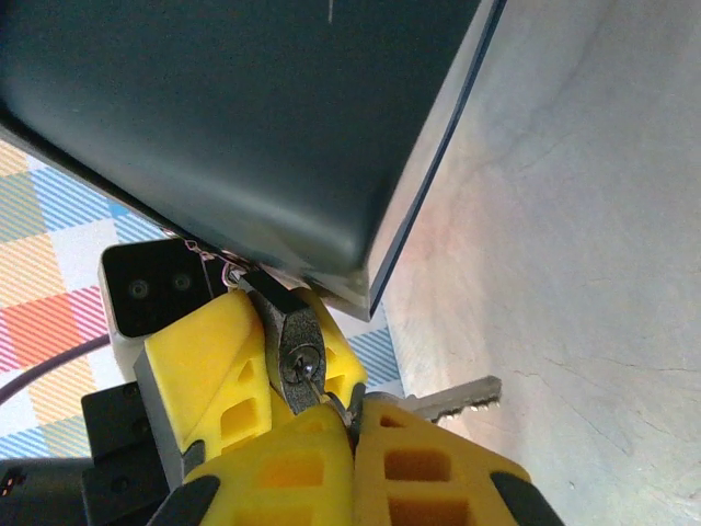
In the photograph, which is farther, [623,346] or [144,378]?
[623,346]

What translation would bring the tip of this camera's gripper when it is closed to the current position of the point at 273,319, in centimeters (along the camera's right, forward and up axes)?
(-1.9, 1.3, 2.2)

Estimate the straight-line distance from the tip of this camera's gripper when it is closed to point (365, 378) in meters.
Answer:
0.046

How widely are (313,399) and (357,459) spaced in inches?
2.06

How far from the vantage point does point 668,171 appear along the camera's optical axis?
0.421ft

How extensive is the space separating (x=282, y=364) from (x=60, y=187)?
25.09 inches

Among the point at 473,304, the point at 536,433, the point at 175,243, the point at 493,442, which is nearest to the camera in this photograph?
the point at 175,243

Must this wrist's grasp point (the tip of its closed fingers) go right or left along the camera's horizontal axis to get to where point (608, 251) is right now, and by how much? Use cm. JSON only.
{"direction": "right", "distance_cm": 9.7}

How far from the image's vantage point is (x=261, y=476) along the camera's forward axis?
0.216ft

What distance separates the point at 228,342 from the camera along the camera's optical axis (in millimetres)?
109

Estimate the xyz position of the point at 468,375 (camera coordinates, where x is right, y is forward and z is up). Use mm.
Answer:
(97, 340, -88)

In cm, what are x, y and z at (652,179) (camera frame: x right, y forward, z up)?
(9.7, 13.4, 2.7)

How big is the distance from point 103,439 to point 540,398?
21.3cm

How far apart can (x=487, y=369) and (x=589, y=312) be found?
5.19 inches

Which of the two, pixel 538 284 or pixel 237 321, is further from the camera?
pixel 538 284

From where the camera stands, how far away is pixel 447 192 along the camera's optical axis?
0.290m

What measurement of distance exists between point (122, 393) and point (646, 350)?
194 millimetres

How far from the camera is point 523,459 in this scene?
0.281m

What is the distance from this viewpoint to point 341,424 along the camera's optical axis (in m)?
0.079

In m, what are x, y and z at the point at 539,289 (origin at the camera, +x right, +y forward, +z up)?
(0.096, 0.212, -0.013)

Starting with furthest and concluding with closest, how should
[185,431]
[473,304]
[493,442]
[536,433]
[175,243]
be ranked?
1. [493,442]
2. [473,304]
3. [536,433]
4. [175,243]
5. [185,431]

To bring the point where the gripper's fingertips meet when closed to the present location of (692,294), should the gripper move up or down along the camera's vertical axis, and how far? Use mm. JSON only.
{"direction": "up", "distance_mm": 26}

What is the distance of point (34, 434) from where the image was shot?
60.8 cm

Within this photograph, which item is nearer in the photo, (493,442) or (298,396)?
(298,396)

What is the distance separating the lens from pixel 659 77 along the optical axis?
12.4cm

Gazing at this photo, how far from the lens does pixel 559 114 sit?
0.548 ft

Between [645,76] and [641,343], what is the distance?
0.302ft
